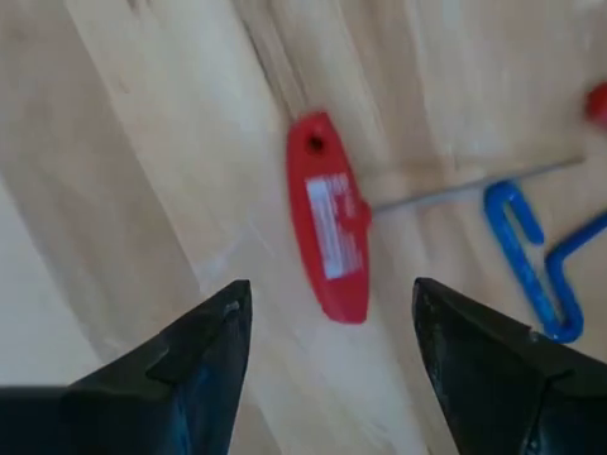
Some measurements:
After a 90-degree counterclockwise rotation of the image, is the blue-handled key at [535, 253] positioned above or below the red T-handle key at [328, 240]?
above
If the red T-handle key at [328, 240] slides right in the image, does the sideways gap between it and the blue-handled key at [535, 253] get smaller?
yes
